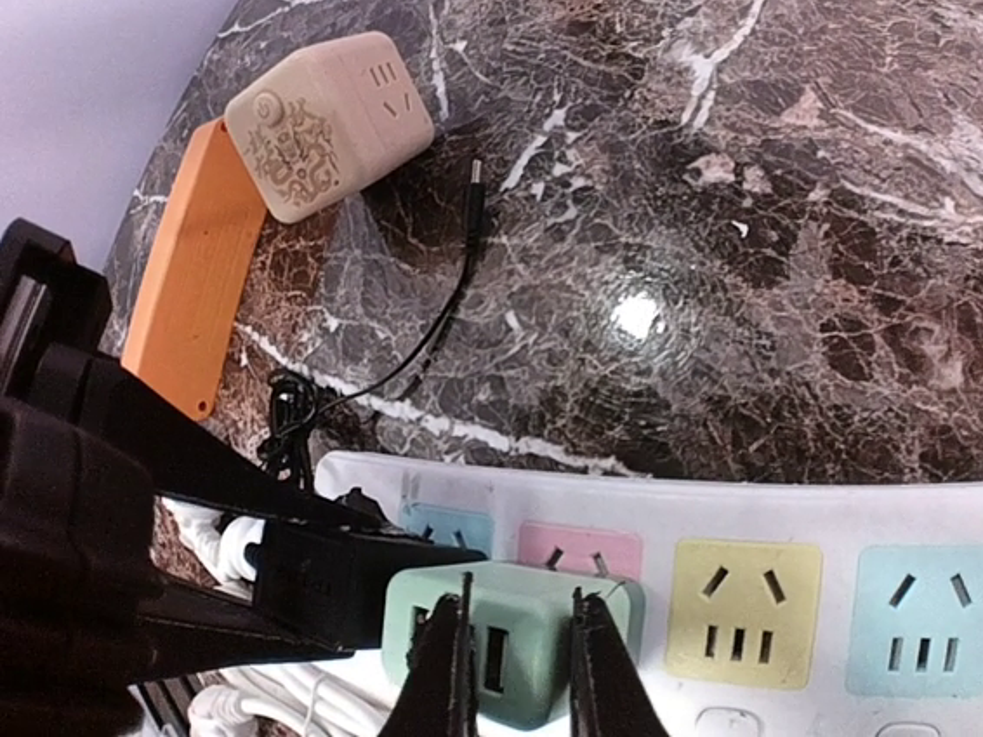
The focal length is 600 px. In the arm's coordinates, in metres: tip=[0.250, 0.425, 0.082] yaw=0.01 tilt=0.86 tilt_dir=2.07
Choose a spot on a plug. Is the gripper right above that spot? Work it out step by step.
Plug: pixel (334, 119)
Going straight down, the gripper lands at: (541, 623)
Error right in the image ≈ -0.091 m
Error up in the image ≈ 0.145 m
Image right, in the arm's axes = (cos(yaw), sin(yaw)) = (cos(0.01), sin(0.01)) = (1.000, 0.010)
Image up, in the arm's axes = (-sin(yaw), cos(yaw)) = (-0.010, 1.000)
Move = error right × image right + error up × image up = -0.091 × (1.000, 0.010) + 0.145 × (-0.010, 1.000) = (-0.092, 0.144) m
New position = tip + move = (0.250, 0.425) + (-0.092, 0.144) = (0.158, 0.569) m
Distance to move = √((-0.092)² + 0.144²) = 0.171 m
Lined up (within 0.02 m)? 0.171 ≥ 0.02, so no
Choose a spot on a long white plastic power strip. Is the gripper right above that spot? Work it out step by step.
Long white plastic power strip: pixel (643, 515)
Going straight down, the gripper lands at: (541, 623)
Error right in the image ≈ 0.003 m
Error up in the image ≈ 0.018 m
Image right, in the arm's axes = (cos(yaw), sin(yaw)) = (cos(0.01), sin(0.01)) = (1.000, 0.010)
Image up, in the arm's axes = (-sin(yaw), cos(yaw)) = (-0.010, 1.000)
Move = error right × image right + error up × image up = 0.003 × (1.000, 0.010) + 0.018 × (-0.010, 1.000) = (0.003, 0.018) m
New position = tip + move = (0.250, 0.425) + (0.003, 0.018) = (0.253, 0.443) m
Distance to move = √(0.003² + 0.018²) = 0.018 m
Lined up (within 0.02 m)? 0.018 < 0.02, so yes
